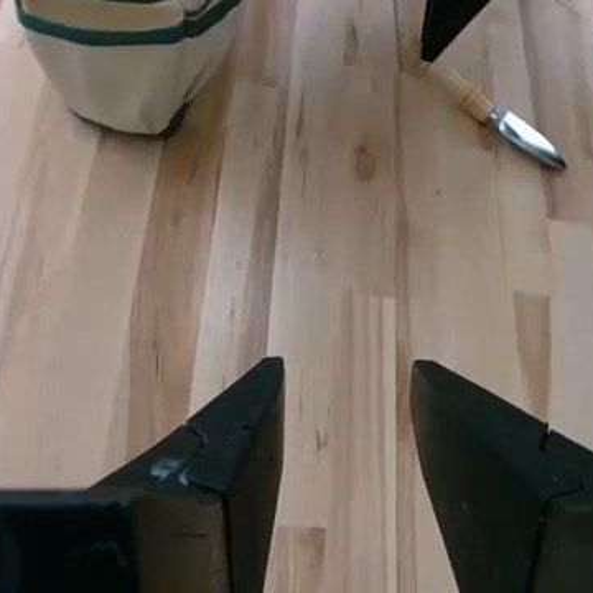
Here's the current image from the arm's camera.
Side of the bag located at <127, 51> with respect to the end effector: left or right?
Left.
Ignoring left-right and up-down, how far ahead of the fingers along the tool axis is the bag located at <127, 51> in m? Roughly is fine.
0.23 m.
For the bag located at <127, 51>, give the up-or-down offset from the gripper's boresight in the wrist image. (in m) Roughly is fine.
0.09 m up.
